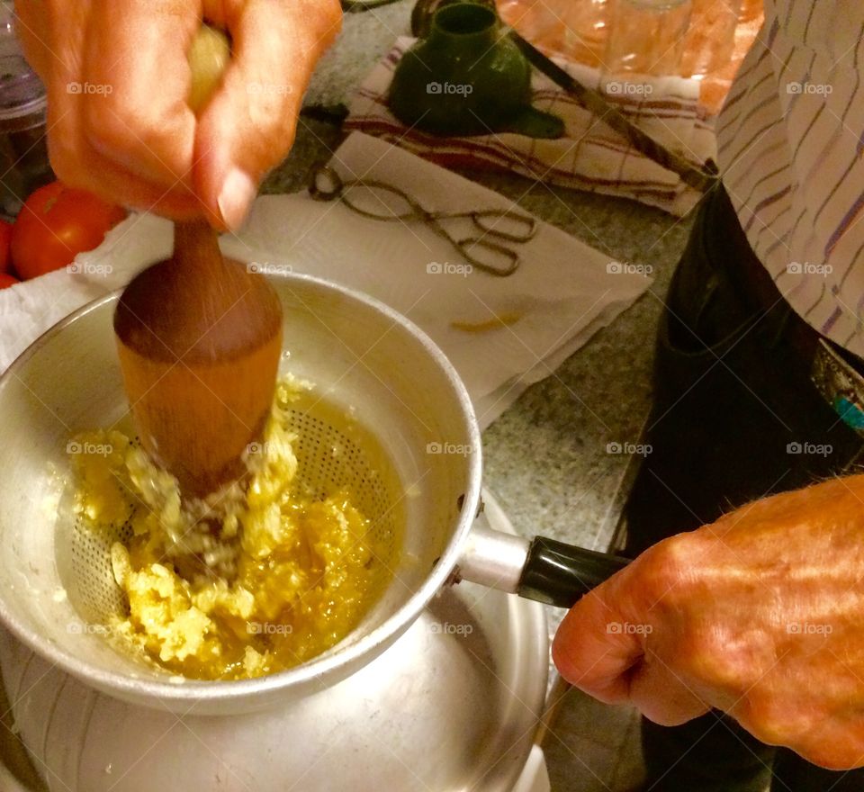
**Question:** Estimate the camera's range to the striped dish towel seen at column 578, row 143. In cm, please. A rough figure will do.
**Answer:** around 86 cm

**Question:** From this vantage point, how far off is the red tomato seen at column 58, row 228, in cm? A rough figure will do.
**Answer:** around 82 cm

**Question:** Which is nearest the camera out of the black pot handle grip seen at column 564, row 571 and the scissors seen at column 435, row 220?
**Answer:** the black pot handle grip

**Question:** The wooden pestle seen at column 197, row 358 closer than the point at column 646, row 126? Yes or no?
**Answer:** yes

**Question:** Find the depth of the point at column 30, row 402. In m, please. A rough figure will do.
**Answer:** around 0.57 m

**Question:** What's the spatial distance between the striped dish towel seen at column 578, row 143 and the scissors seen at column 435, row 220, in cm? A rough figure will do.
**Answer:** around 11 cm

